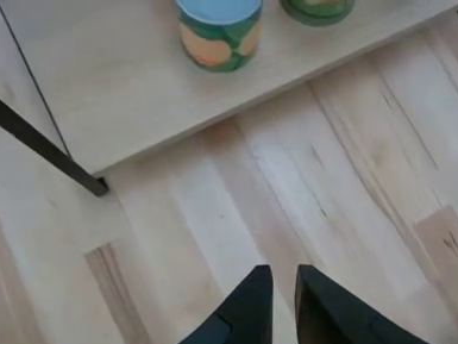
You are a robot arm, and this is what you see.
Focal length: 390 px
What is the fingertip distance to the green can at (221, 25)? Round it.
0.21 m
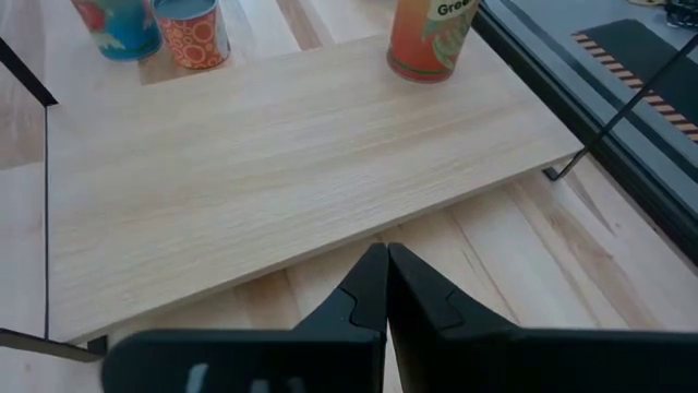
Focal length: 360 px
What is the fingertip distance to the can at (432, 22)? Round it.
0.24 m
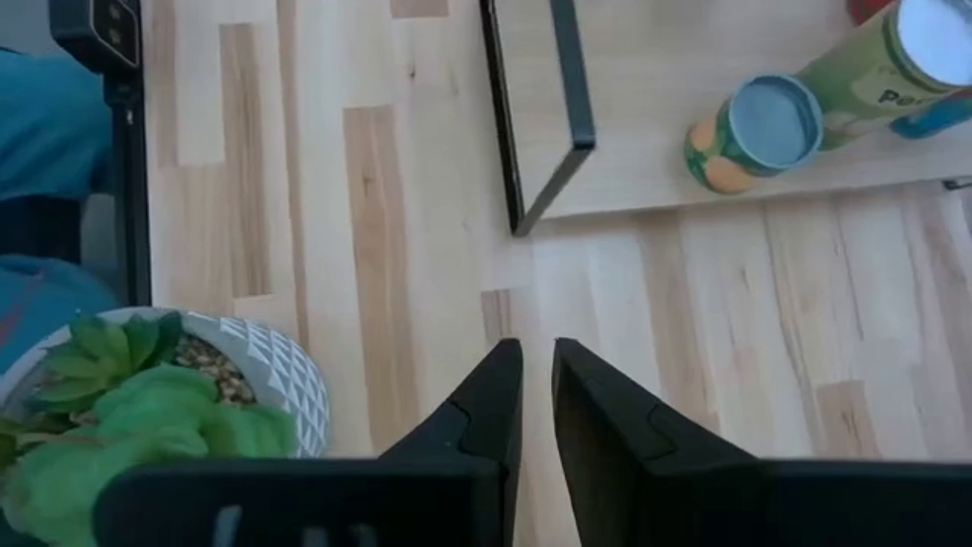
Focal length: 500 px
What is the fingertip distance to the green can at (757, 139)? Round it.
0.27 m
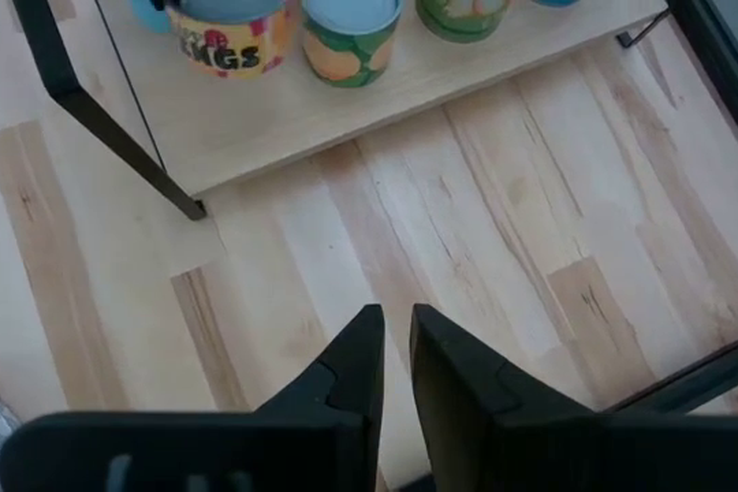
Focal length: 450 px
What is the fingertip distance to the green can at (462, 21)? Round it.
0.27 m
